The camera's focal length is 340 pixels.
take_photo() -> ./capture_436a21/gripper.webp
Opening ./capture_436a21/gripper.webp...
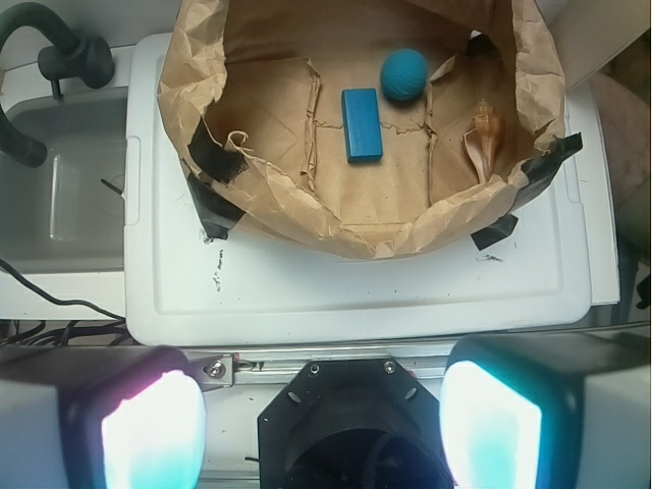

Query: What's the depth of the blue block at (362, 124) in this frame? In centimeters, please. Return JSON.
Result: {"result_cm": 29.0}
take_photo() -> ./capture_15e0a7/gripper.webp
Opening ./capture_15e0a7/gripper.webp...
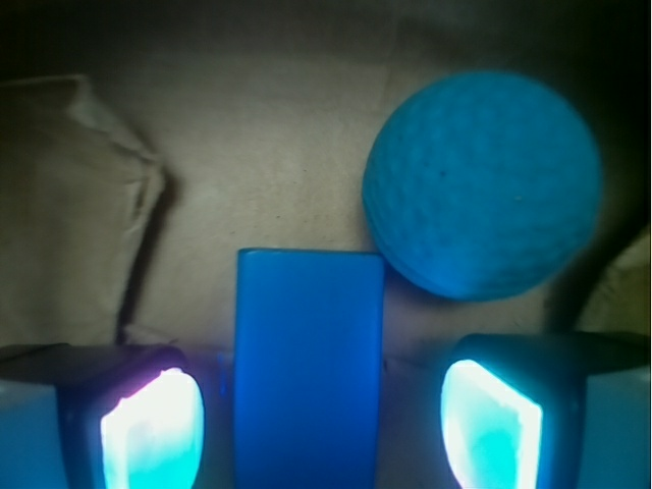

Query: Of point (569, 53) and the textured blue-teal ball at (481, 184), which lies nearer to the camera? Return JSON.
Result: {"result": "textured blue-teal ball at (481, 184)"}
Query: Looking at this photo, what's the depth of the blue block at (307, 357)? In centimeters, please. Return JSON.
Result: {"result_cm": 6.5}
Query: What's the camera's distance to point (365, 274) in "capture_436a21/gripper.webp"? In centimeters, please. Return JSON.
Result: {"result_cm": 29.2}
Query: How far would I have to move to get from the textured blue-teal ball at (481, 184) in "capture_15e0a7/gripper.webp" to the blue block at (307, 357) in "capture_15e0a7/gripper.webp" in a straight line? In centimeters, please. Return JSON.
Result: {"result_cm": 4.3}
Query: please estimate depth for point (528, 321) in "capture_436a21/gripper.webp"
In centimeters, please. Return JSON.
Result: {"result_cm": 28.6}
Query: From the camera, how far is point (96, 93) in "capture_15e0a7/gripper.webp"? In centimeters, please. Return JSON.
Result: {"result_cm": 7.4}
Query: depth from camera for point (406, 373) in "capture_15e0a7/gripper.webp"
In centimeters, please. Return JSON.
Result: {"result_cm": 8.1}
